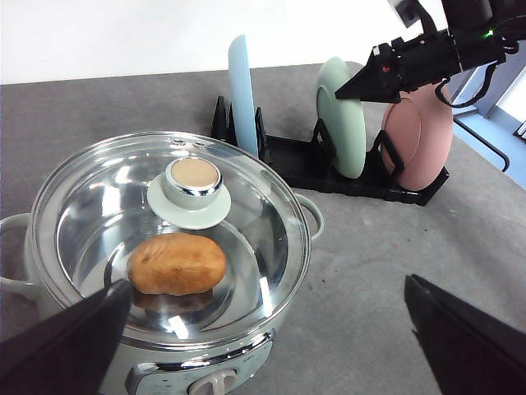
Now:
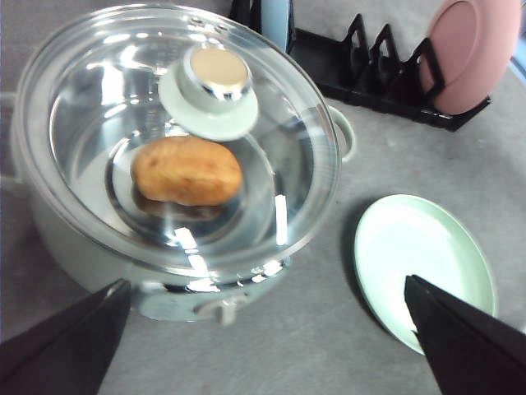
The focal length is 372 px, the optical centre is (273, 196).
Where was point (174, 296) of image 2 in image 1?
[165, 375]
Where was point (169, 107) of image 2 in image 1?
[157, 209]
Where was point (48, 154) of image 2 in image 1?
[55, 259]
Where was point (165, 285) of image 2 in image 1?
[157, 363]
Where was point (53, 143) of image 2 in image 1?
[59, 251]
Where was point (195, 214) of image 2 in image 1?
[187, 303]
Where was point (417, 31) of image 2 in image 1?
[376, 125]
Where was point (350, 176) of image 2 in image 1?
[332, 255]
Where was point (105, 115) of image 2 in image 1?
[105, 225]
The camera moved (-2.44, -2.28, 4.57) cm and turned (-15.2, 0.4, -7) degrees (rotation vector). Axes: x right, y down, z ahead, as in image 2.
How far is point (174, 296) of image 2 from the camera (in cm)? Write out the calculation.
Match in image 1: (165, 375)
Lens distortion: small
With the camera's turn undone = (165, 375) rotated by (15.2, -0.4, 7) degrees = (157, 252)
Disparity in y = 252 - 296 = -44 px
Pixels from centre = 252 - 196 = 56 px
Depth = (focal length × move down - pixels from centre × move ahead) / disparity = (372 × (-2.28) - 56 × 4.57) / (-44) = (-848.16 - 255.92) / (-44) = -1104.08 / (-44) = 25.1 cm
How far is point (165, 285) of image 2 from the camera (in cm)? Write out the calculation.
Match in image 1: (157, 363)
Lens distortion: small
With the camera's turn undone = (157, 363) rotated by (15.2, -0.4, 7) degrees = (150, 241)
Disparity in y = 241 - 285 = -44 px
Pixels from centre = 241 - 196 = 45 px
Depth = (focal length × move down - pixels from centre × move ahead) / disparity = (372 × (-2.28) - 45 × 4.57) / (-44) = (-848.16 - 205.65) / (-44) = -1053.81 / (-44) = 24.0 cm
